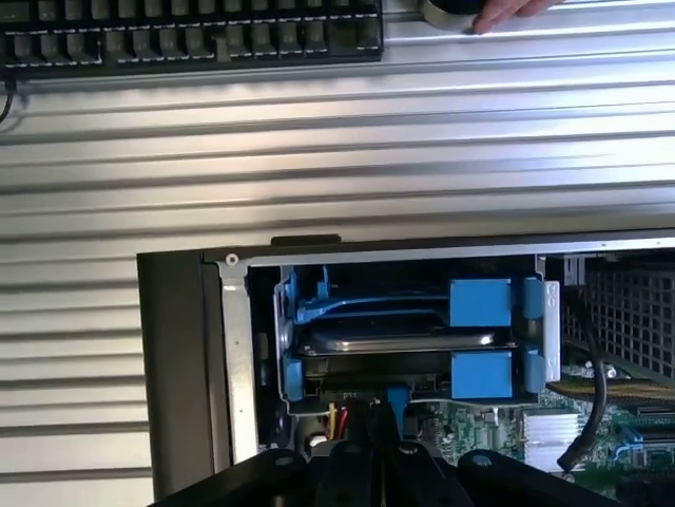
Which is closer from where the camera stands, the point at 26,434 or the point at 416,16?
the point at 416,16

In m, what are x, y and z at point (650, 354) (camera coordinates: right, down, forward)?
(0.149, 0.045, 0.194)

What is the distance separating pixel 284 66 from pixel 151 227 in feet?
0.557

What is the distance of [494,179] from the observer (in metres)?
0.337

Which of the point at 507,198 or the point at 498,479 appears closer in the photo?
the point at 498,479

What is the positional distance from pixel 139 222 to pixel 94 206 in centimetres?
4.0

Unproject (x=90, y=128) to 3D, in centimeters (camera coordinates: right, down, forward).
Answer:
(-20.3, -10.7, 33.9)

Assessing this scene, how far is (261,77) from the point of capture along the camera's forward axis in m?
0.335

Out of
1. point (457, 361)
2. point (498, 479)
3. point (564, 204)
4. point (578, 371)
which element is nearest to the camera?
point (498, 479)

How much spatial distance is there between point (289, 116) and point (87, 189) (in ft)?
0.587

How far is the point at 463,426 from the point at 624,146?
261 millimetres

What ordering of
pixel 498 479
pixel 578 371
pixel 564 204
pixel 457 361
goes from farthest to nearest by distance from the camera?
pixel 564 204 > pixel 578 371 > pixel 457 361 > pixel 498 479

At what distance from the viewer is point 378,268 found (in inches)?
8.72

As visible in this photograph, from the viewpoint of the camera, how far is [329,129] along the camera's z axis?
1.106 feet

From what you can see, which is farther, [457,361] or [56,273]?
[56,273]

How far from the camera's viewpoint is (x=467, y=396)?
18.3cm

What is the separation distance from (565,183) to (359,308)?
235 mm

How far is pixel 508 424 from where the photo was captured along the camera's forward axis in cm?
32.1

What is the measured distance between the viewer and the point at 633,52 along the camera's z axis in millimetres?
331

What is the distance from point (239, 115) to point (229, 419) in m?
0.249

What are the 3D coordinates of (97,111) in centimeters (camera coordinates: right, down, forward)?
(-19.7, -12.1, 33.8)

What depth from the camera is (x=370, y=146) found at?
0.337 m

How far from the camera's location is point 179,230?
0.343 metres
